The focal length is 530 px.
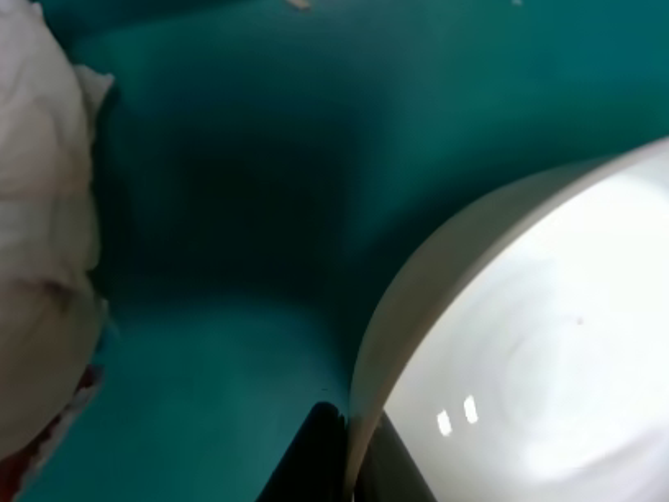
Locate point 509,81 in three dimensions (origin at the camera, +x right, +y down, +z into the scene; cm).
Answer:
(3.7, -3.6, 11.0)

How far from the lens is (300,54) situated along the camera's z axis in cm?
10.5

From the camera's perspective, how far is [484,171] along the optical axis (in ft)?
0.375

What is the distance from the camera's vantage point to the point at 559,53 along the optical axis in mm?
109

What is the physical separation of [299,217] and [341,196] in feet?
0.033

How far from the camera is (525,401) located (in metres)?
0.116

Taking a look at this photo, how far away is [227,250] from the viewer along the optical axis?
115mm

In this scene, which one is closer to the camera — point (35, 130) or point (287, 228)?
point (35, 130)

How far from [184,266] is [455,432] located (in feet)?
0.225

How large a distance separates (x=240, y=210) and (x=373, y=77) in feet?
0.127

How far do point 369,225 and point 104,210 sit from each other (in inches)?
2.18

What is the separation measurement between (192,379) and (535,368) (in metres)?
0.077

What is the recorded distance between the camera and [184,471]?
0.129 metres

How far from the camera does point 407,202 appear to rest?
0.115 m

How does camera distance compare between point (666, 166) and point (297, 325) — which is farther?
point (297, 325)

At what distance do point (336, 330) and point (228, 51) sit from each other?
6.3cm

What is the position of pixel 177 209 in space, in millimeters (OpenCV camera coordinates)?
(-32, -9, 111)

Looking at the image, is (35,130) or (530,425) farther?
(530,425)

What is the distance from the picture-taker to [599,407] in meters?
0.114

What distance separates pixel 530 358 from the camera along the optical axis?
11.5 centimetres

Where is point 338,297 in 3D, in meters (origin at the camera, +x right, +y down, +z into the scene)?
(0.001, 0.010, 0.120)
